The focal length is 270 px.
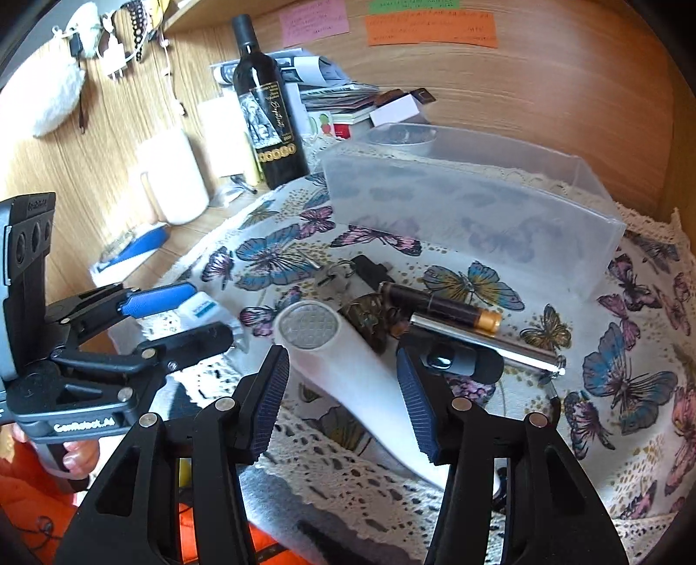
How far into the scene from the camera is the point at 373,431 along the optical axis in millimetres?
108

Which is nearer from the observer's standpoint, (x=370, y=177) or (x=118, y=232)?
(x=370, y=177)

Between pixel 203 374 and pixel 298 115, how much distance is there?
1.178ft

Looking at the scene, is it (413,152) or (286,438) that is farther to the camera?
(413,152)

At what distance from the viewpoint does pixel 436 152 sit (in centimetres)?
30.6

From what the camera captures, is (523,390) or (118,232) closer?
(523,390)

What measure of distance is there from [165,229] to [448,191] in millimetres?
381

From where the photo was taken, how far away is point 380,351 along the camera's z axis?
15.4cm

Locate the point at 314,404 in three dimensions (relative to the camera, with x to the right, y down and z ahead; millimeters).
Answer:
(-15, 65, 138)

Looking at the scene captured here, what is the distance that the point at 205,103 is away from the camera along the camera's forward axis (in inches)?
13.11

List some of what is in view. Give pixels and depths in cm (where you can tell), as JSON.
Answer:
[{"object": "ring", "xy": [332, 276]}, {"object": "foot file", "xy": [343, 370], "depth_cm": 11.8}, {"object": "dark clip", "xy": [461, 361], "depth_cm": 12.4}, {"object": "silver tube", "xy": [509, 352], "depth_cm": 12.7}]

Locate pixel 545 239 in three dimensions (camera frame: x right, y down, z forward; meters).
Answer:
(0.146, -0.034, 0.149)

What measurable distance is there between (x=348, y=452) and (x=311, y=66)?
0.421 meters

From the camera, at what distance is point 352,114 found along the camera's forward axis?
0.322m

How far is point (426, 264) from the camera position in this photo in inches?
8.05

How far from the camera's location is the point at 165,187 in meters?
0.320

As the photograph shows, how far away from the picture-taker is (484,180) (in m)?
0.151

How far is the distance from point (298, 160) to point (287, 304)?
0.259 metres
